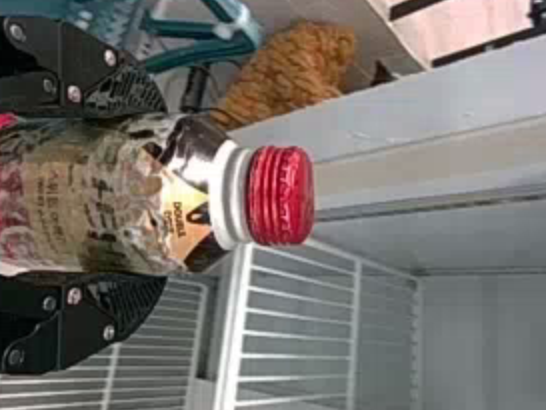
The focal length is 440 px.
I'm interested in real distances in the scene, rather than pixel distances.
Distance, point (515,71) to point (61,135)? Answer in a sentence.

Point (61,135) lies at a distance from point (515,71) of about 190 millimeters.

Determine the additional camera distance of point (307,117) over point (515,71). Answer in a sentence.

Seen from the camera, point (307,117) lies further off than point (515,71) by about 83 millimeters.

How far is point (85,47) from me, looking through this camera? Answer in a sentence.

The camera sees point (85,47) at a depth of 136 millimeters.

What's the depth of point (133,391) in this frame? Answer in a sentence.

The depth at point (133,391) is 763 millimeters.

